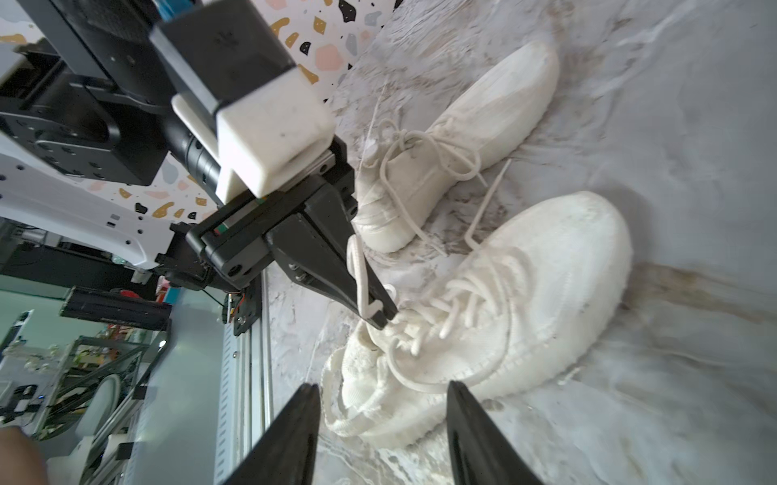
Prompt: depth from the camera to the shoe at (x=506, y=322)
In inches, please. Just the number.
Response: 6.7

